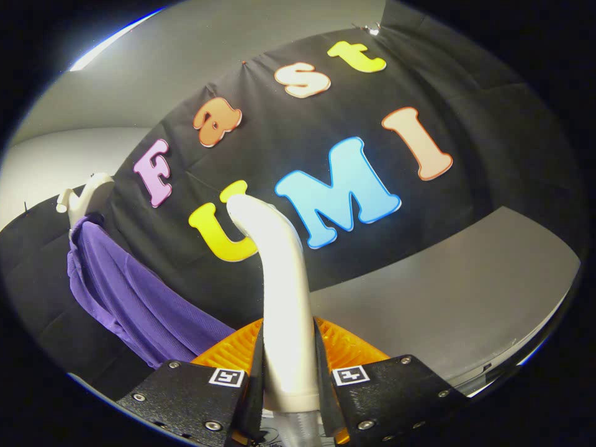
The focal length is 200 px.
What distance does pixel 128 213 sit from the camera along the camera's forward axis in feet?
2.804

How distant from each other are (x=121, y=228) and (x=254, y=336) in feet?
4.000

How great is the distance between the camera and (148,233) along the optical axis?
0.864 metres

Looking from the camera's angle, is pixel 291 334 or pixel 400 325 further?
pixel 400 325

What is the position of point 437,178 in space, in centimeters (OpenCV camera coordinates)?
(46.9, -17.7, 54.9)

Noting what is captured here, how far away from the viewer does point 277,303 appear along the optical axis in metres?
0.116

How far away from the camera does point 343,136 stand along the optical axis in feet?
1.999

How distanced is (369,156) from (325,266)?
0.462m

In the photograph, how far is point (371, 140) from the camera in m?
0.587

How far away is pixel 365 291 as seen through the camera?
364 mm

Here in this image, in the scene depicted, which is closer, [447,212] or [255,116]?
[447,212]

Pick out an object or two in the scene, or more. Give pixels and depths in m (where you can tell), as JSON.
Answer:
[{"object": "white hanger", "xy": [85, 195]}, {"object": "grey tabletop", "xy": [442, 298], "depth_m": 0.232}, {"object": "white garment steamer", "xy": [281, 285], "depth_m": 0.123}, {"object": "purple garment", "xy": [131, 292], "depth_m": 0.216}, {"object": "black booth wall", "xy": [474, 156]}]

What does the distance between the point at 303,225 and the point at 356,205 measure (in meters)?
0.199

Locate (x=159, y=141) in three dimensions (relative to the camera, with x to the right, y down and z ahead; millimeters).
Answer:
(-679, -480, 766)

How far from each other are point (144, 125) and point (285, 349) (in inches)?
138.82

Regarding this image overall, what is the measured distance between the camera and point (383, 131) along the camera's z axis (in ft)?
1.860

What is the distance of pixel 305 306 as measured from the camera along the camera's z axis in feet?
0.386

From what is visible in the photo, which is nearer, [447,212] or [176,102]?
[447,212]
